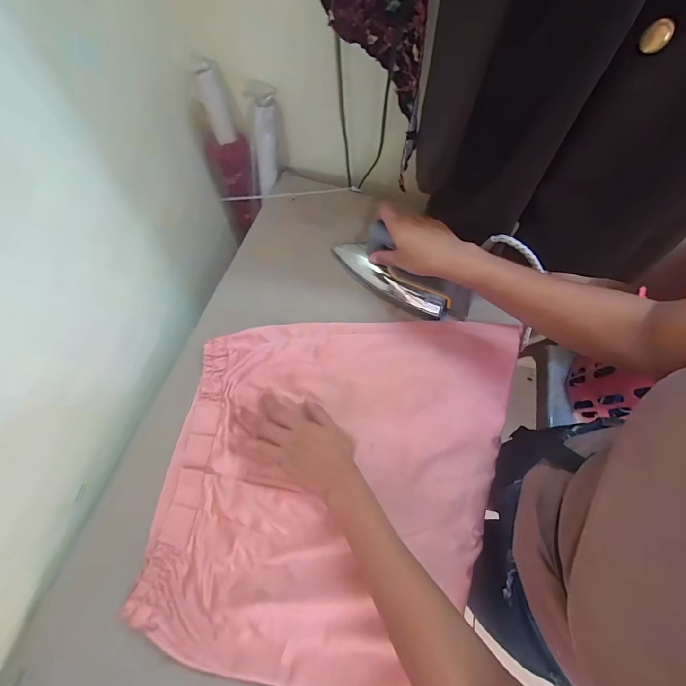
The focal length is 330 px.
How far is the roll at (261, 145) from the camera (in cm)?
53.9
